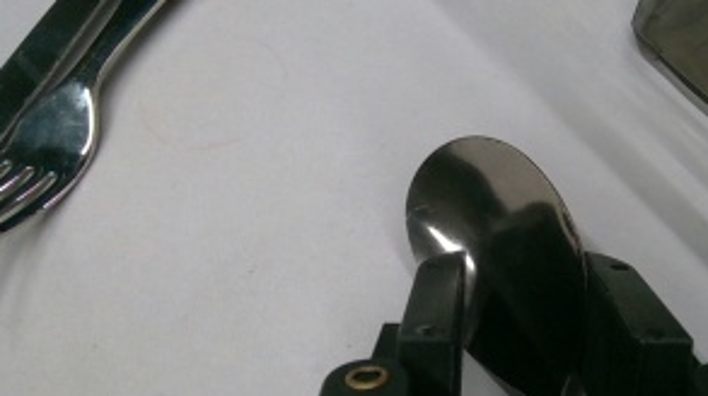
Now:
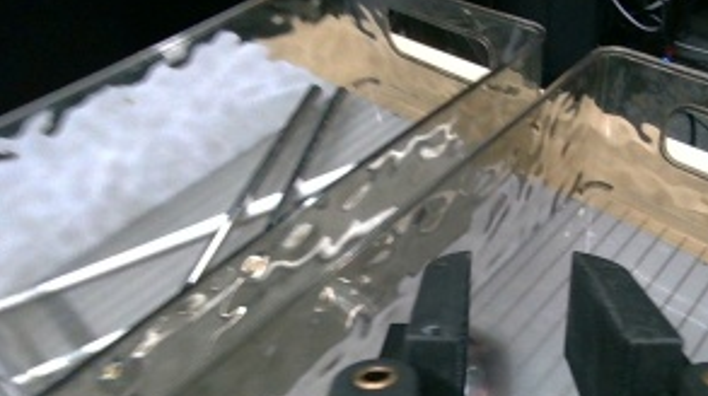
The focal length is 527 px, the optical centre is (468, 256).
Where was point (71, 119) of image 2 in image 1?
out of view
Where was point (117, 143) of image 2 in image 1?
out of view
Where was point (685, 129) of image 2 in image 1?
out of view
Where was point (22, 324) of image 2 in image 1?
out of view
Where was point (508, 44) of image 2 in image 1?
out of view
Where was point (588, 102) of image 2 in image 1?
out of view
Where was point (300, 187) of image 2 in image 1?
out of view
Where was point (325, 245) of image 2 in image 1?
out of view
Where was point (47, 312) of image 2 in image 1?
out of view
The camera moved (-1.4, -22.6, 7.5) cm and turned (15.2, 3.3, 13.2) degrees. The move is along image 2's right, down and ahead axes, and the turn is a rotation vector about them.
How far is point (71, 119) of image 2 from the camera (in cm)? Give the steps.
Match in image 1: out of view, so can't triangulate
Depth by eye ≈ 24.3 cm
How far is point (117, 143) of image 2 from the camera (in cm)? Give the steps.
Match in image 1: out of view, so can't triangulate
Depth by eye ≈ 26.3 cm
